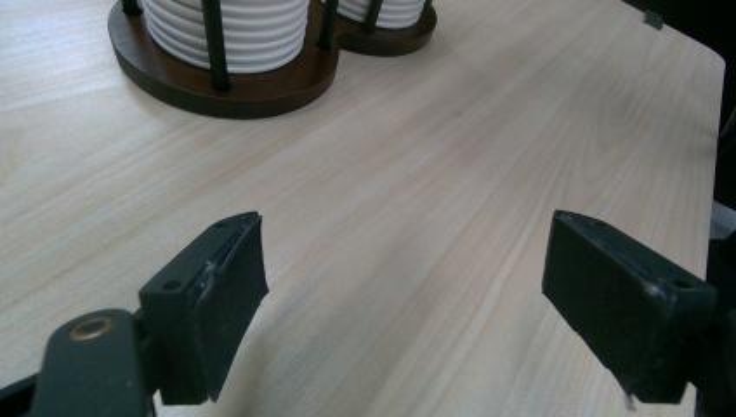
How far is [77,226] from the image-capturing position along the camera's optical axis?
12.3 centimetres

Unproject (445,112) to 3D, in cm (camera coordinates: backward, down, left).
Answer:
(-21.6, -5.5, -4.4)

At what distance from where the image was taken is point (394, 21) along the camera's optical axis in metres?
0.227

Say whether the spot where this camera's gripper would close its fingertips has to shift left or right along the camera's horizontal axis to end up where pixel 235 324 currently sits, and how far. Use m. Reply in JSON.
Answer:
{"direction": "left", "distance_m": 0.036}

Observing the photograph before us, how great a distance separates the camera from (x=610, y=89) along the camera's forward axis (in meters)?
0.298

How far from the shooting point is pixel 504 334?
14.1 centimetres

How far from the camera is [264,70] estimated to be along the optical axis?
17.4cm

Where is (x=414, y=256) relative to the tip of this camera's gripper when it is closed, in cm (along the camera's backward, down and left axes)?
(-3.8, 1.2, -0.9)

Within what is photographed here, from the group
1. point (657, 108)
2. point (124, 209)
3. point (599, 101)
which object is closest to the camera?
point (124, 209)

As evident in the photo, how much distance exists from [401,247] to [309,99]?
0.088 meters

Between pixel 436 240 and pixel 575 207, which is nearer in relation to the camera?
pixel 436 240

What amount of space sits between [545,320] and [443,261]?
4.6cm

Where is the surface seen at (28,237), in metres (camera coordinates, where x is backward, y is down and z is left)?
(-0.117, 0.009, 0.106)

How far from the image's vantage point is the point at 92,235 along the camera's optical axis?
0.122 m

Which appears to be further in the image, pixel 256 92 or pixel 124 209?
pixel 256 92

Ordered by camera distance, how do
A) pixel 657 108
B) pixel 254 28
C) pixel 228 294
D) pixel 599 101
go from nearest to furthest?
pixel 228 294, pixel 254 28, pixel 599 101, pixel 657 108

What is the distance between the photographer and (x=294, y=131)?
174 millimetres

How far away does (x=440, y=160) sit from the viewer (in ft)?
0.622

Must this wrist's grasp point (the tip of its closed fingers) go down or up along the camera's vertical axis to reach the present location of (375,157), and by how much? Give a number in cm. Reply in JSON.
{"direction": "up", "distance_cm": 3.2}

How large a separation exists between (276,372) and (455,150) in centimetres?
13.8

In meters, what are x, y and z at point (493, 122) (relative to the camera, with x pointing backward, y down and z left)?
(-0.223, -0.051, -0.074)

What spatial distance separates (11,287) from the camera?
10.8 cm

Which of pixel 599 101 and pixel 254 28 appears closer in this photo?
pixel 254 28

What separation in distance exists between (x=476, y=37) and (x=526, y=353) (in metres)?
0.236

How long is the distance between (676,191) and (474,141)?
140 millimetres

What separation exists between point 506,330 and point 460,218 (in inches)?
2.03

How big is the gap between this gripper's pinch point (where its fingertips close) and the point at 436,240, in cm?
4.9
